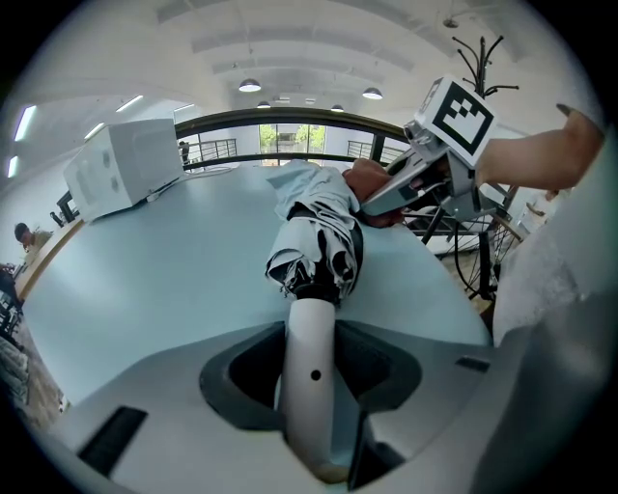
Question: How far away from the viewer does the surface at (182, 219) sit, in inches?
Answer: ~9.0 in

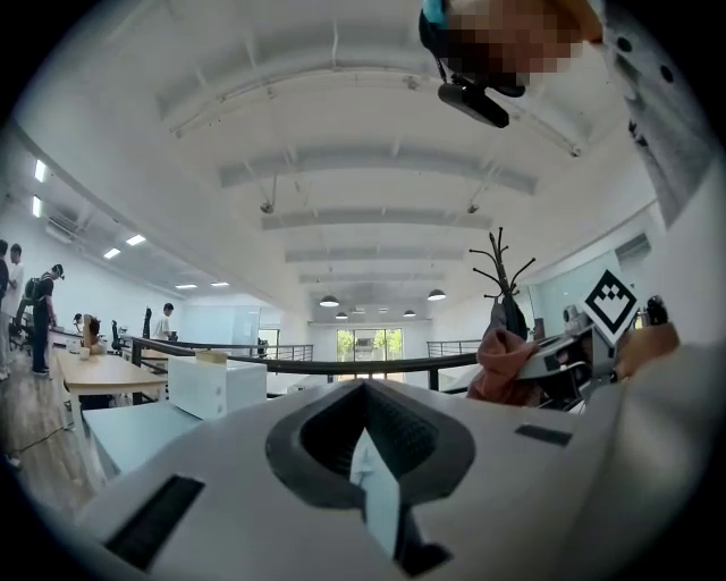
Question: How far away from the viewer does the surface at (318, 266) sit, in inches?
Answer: ~213.7 in

